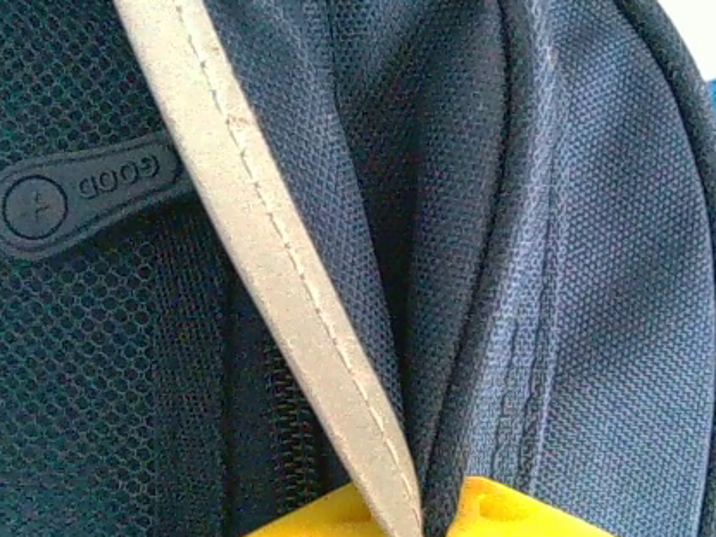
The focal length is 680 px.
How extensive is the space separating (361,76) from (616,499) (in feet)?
0.224

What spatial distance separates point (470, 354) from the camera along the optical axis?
0.251 ft

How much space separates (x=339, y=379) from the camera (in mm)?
69

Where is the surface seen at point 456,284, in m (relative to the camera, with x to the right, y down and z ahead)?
(0.012, 0.002, 0.080)

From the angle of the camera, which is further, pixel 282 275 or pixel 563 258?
pixel 563 258

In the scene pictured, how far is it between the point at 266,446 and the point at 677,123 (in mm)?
78

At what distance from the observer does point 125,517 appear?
10.1 cm

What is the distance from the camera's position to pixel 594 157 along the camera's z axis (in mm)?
96

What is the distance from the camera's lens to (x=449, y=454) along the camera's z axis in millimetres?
74

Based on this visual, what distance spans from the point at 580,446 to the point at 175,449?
2.26 inches

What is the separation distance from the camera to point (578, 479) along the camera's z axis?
3.57 inches

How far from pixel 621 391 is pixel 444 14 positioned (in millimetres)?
58

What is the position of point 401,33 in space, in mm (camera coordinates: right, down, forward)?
(6, -32, 91)

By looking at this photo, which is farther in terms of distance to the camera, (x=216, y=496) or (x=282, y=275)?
(x=216, y=496)

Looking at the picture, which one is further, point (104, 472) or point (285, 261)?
point (104, 472)

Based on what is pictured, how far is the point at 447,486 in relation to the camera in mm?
73

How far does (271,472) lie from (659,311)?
60mm

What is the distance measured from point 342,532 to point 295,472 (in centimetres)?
1.9

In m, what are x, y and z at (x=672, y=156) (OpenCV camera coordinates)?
(0.049, -0.017, 0.101)

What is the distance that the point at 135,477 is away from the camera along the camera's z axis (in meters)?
0.101

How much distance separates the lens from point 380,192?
8.7 centimetres
